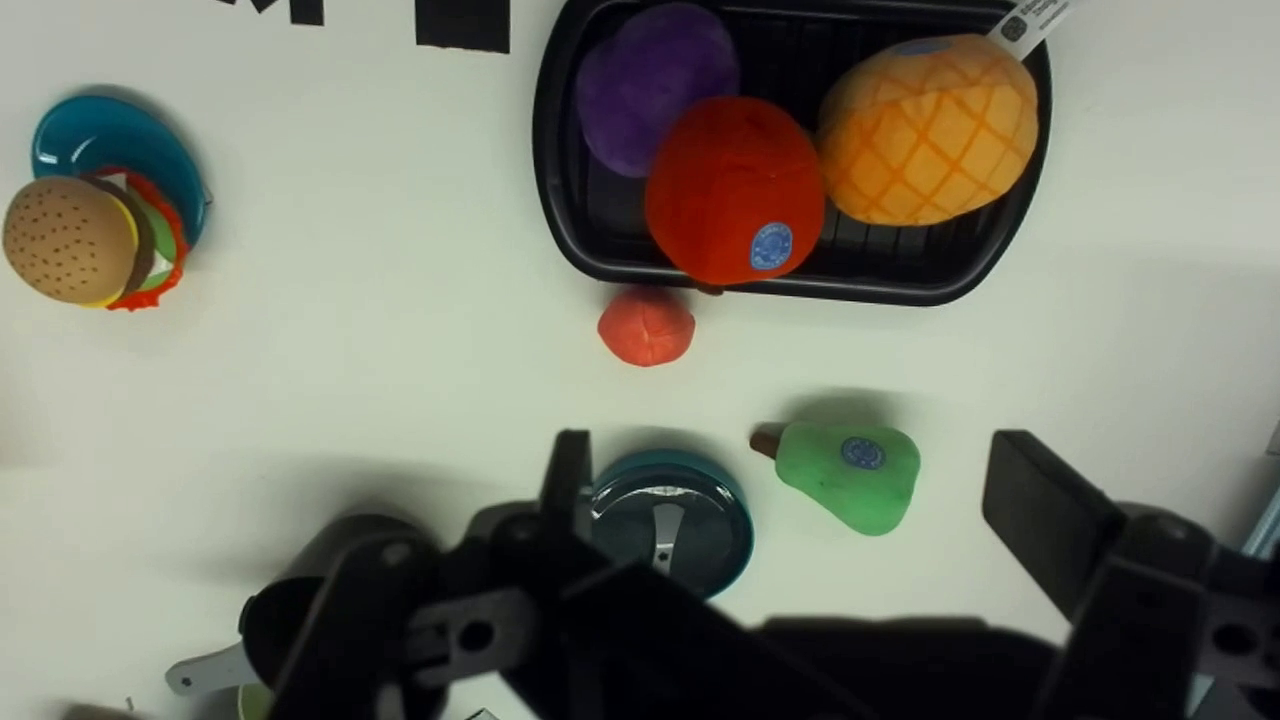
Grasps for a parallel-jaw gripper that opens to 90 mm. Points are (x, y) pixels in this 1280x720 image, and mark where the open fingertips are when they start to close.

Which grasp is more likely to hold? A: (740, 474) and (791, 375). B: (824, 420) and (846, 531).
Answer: B

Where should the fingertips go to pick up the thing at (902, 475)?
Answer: [[825, 525], [891, 407]]

